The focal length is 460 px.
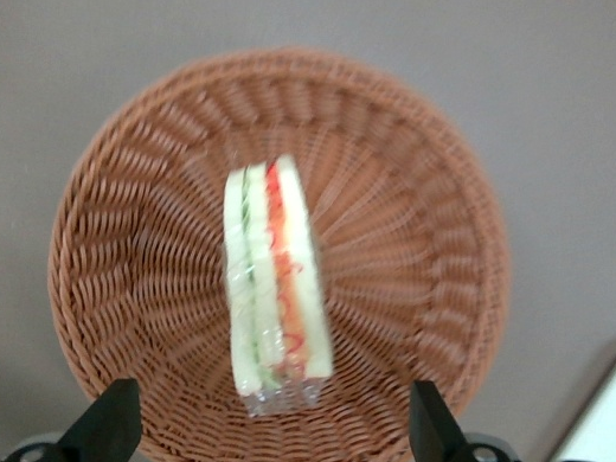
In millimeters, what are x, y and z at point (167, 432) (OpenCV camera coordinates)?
(-97, 139, 313)

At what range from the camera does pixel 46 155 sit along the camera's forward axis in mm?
336

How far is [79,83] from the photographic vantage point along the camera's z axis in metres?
0.331

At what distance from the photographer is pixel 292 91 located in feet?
0.969

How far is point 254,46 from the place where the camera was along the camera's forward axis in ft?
1.076

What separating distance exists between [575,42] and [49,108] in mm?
380

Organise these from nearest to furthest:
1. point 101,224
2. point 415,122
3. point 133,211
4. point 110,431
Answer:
1. point 110,431
2. point 415,122
3. point 101,224
4. point 133,211

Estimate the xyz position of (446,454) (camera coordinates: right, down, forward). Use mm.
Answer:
(34, 54, 110)

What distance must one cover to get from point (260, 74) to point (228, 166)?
7.1cm

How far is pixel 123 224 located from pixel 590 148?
0.341m

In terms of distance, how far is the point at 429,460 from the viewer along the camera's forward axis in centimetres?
12.0

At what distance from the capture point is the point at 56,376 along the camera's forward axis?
35.4 cm

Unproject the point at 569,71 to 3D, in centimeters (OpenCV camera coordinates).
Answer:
(18.8, -11.5, 33.0)

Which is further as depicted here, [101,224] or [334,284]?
[334,284]

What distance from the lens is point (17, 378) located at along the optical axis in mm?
354

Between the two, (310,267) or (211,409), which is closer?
(310,267)

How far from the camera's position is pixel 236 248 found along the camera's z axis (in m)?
0.249

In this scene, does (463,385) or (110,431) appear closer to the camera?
(110,431)

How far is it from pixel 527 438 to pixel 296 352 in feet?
0.785

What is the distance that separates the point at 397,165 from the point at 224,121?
0.121 metres

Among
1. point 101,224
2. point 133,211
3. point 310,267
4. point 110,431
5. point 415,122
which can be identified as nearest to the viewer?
point 110,431

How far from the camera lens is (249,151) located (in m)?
0.322

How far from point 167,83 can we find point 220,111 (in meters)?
0.040
